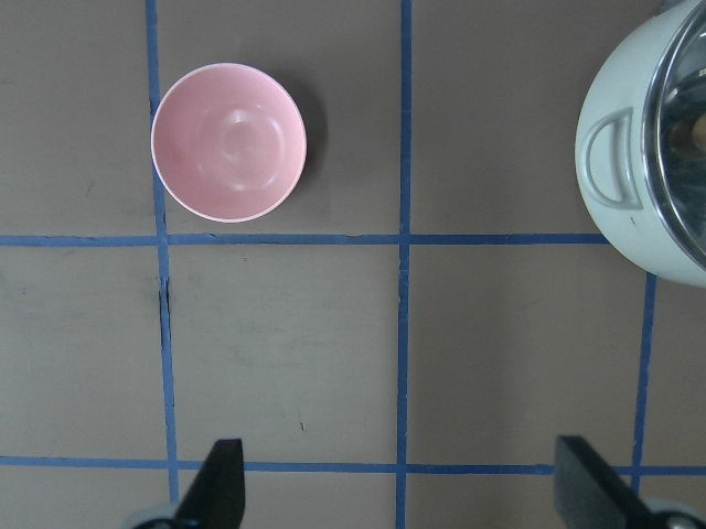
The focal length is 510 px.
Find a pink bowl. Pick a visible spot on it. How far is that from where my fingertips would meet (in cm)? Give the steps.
Where the fingertips would meet: at (395, 449), depth ≈ 16.0 cm
Pink bowl: at (228, 137), depth ≈ 48.2 cm
Ahead = object depth - fingertip depth = 48.2 - 16.0 = 32.2 cm
Right of the fingertips ≈ -13.4 cm
Down from the fingertips ≈ -17.8 cm
Total distance = sqrt(ahead^2 + right^2 + down^2) = sqrt(32.2^2 + (-13.4)^2 + (-17.8)^2) = 39.2 cm
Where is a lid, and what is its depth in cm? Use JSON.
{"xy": [685, 82], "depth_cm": 42.2}
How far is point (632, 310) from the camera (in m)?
0.498
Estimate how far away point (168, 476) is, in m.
0.539
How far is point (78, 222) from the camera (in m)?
0.507
